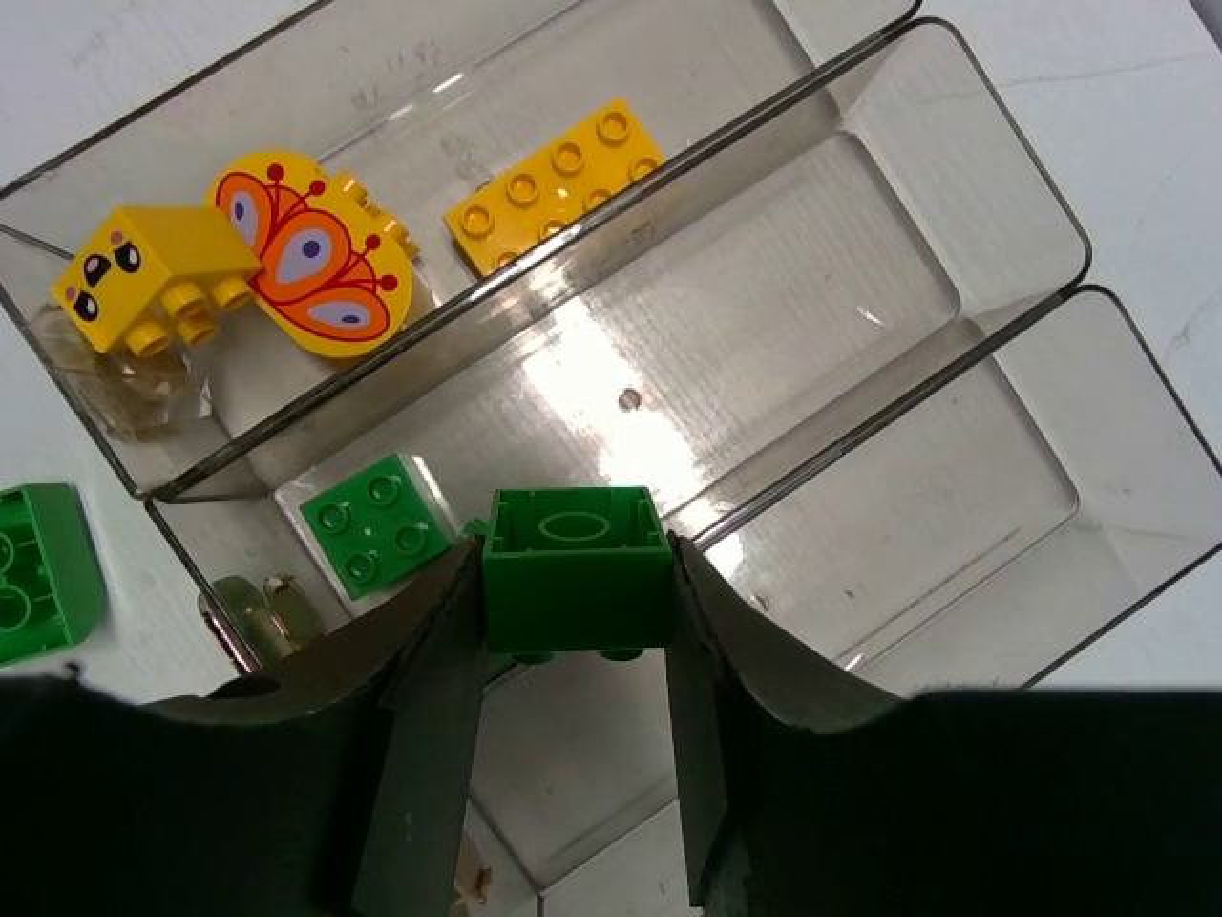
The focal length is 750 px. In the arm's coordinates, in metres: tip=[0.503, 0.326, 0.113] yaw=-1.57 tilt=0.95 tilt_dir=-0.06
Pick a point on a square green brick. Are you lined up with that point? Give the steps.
Square green brick: pixel (579, 558)
Where the gripper would land, going straight down: (580, 553)
Offset right in the picture: about -0.001 m
Offset up in the picture: about 0.001 m
Picture right, in the arm's axes = (cos(yaw), sin(yaw)) = (cos(-1.57), sin(-1.57)) = (0.001, -1.000)
Picture up, in the arm's axes = (-sin(yaw), cos(yaw)) = (1.000, 0.001)
Move = offset right * picture right + offset up * picture up = -0.001 * (0.001, -1.000) + 0.001 * (1.000, 0.001) = (0.001, 0.001) m
Target = tip + move = (0.503, 0.326) + (0.001, 0.001) = (0.504, 0.327) m
Length of the move = sqrt(0.001^2 + 0.001^2) = 0.001 m
Lined up (within 0.02 m)? 0.001 < 0.02, so yes
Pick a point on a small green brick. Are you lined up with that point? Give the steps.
Small green brick: pixel (375, 526)
Where the gripper would land, going straight down: (580, 553)
Offset right in the picture: about -0.055 m
Offset up in the picture: about 0.004 m
Picture right, in the arm's axes = (cos(yaw), sin(yaw)) = (cos(-1.57), sin(-1.57)) = (0.001, -1.000)
Picture up, in the arm's axes = (-sin(yaw), cos(yaw)) = (1.000, 0.001)
Move = offset right * picture right + offset up * picture up = -0.055 * (0.001, -1.000) + 0.004 * (1.000, 0.001) = (0.004, 0.055) m
Target = tip + move = (0.503, 0.326) + (0.004, 0.055) = (0.507, 0.381) m
Length of the move = sqrt(0.004^2 + 0.055^2) = 0.055 m
Lined up (within 0.02 m)? 0.055 >= 0.02, so no
